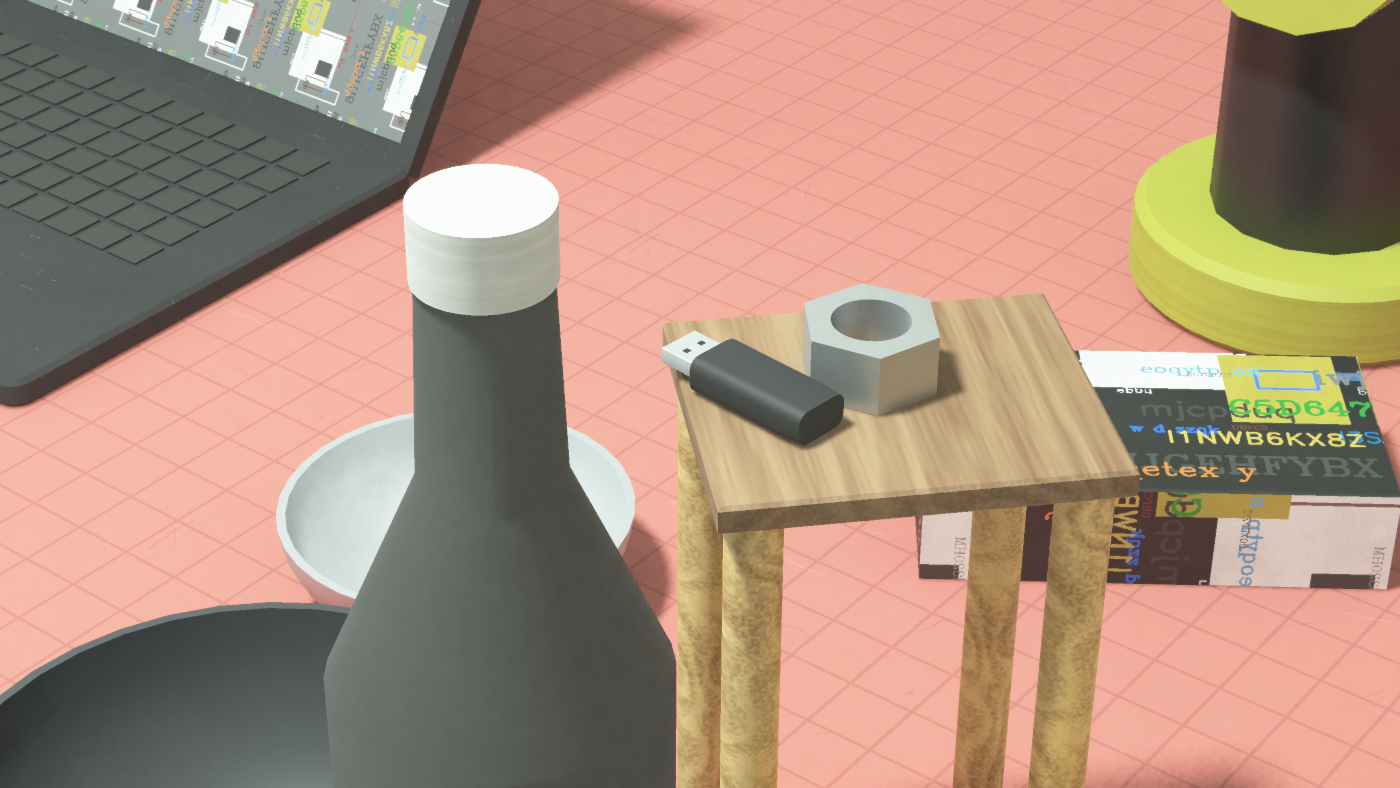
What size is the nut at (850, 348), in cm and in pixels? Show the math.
Physical size ≈ 3.4 cm
Endpoints: (803, 347), (938, 351)
Apparent size = sqrt((938 - 803)^2 + (351 - 347)^2) = 135 px
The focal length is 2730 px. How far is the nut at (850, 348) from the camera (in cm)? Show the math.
Depth = focal length * physical size / apparent size = 2730 * 3.4 / 135 = 68.8 cm
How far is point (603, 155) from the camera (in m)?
1.192
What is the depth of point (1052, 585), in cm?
67.9
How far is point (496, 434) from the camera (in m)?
0.538
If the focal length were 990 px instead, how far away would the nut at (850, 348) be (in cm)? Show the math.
Depth = focal length * physical size / apparent size = 990 * 3.4 / 135 = 24.9 cm
